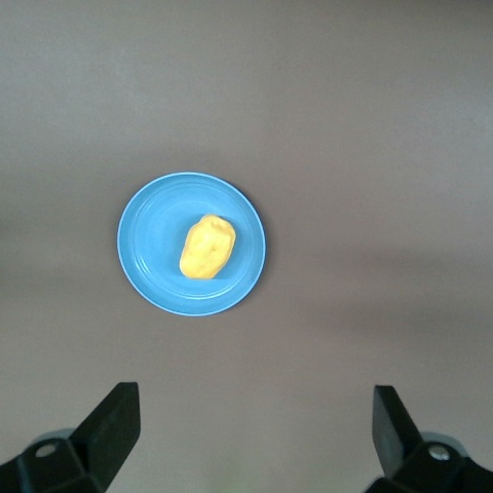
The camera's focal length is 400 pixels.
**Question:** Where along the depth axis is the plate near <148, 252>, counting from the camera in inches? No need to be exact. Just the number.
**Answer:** 22

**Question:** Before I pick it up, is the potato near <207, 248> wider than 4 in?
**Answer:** no

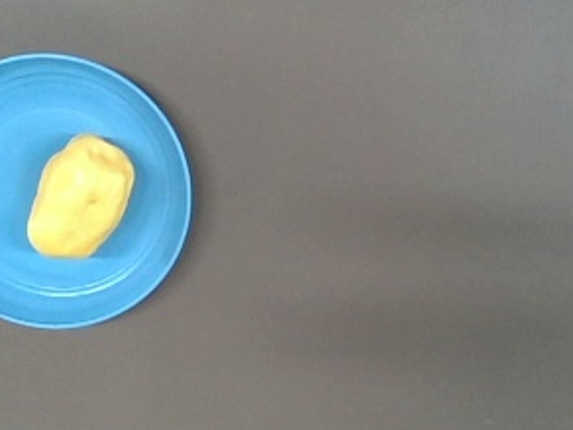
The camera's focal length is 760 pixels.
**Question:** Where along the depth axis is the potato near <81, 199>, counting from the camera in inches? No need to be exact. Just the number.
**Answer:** 20

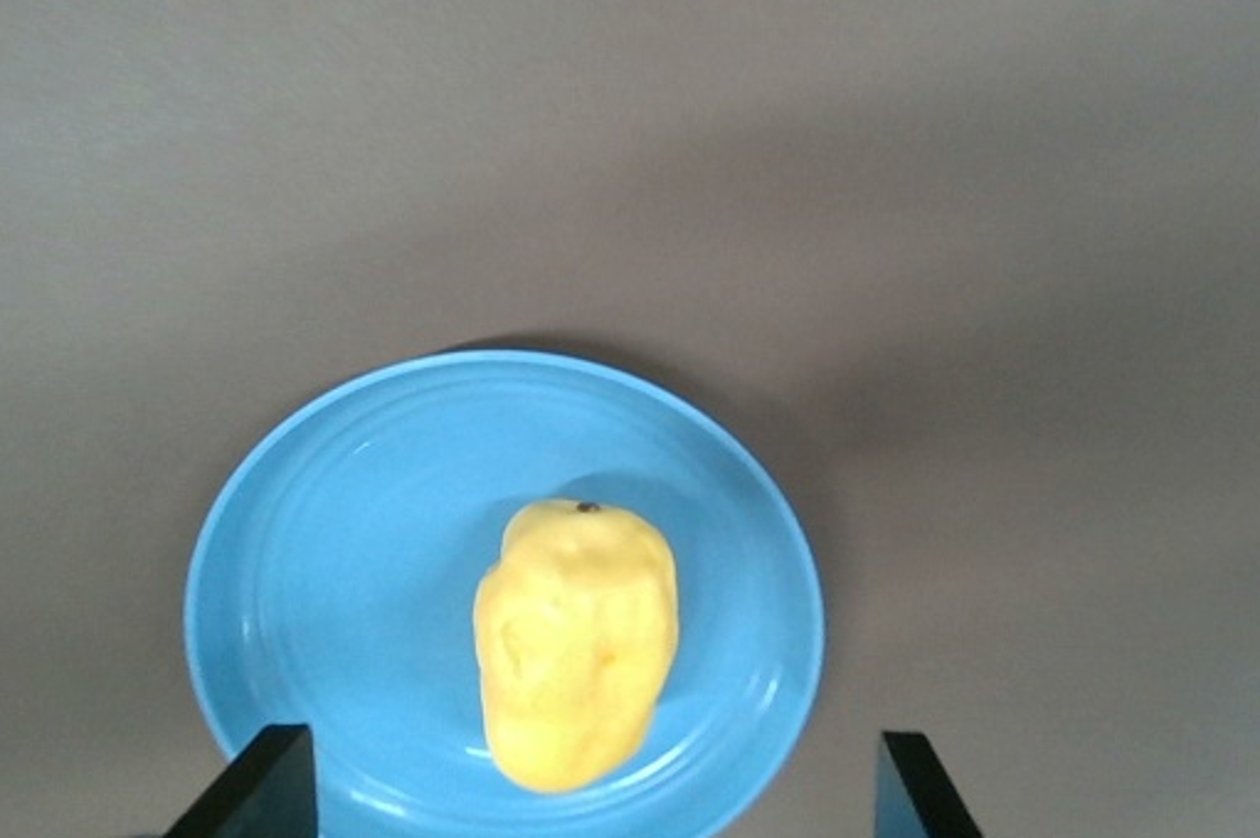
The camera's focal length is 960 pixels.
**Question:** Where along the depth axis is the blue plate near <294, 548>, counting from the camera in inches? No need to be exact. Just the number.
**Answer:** 12

